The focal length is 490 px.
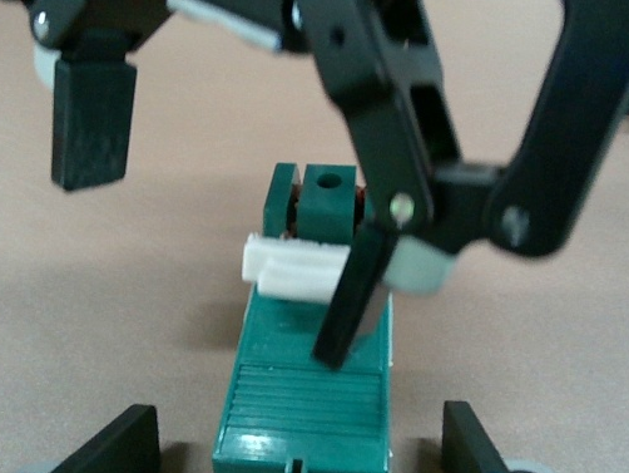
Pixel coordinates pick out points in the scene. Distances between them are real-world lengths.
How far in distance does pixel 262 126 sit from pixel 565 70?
22.5 centimetres

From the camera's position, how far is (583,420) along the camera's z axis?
151 millimetres

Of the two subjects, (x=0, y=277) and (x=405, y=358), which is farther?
(x=0, y=277)

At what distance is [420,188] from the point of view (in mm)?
91

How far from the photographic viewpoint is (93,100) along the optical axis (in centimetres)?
14.4

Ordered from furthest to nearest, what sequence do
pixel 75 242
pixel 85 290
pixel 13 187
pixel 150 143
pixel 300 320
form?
pixel 150 143
pixel 13 187
pixel 75 242
pixel 85 290
pixel 300 320

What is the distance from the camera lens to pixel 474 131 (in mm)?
284

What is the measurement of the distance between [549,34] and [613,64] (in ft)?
1.272

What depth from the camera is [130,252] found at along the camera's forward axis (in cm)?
20.8

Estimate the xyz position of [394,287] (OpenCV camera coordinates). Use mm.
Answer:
(18, 12, 111)

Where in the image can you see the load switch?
(306, 404)

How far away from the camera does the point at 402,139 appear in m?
0.090

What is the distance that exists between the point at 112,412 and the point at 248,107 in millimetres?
203

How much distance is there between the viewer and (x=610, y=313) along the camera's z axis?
0.184 metres

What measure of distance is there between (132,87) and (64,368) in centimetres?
9.6

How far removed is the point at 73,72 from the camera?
13.5 centimetres

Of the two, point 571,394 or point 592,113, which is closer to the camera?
point 592,113

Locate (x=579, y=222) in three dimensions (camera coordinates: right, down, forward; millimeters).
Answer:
(124, -6, 223)
